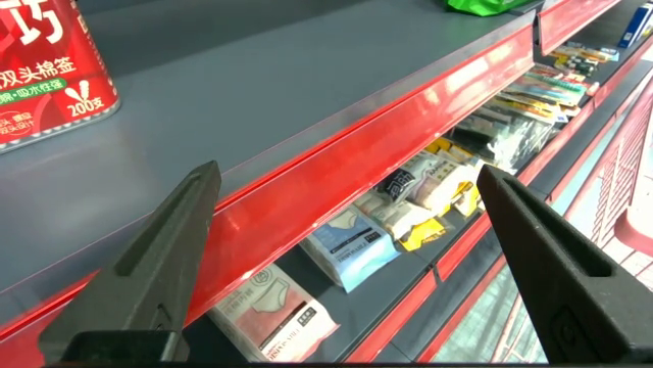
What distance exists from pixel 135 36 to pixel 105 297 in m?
0.289

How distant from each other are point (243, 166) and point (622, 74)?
1.517 m

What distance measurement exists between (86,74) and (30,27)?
0.028 metres

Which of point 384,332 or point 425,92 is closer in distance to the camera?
point 425,92

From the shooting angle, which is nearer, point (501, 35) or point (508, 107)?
point (501, 35)

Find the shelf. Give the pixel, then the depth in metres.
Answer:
(306, 72), 0.231 metres

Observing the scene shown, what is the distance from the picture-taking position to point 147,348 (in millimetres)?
62

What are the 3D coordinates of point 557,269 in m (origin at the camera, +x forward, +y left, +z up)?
(0.083, -0.058, -0.020)

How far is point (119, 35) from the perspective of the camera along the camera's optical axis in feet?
0.942

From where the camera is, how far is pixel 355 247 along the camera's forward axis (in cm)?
56.3

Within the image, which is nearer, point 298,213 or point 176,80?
point 298,213

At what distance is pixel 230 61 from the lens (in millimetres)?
247

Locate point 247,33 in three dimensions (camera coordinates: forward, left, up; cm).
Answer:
(28.8, 6.7, 13.5)

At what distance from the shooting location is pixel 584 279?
0.252ft

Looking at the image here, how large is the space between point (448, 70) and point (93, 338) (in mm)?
249

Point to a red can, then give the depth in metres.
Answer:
(46, 61), 0.158 metres

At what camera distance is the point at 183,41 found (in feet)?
0.911

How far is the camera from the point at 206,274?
148mm

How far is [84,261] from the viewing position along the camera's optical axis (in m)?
0.126
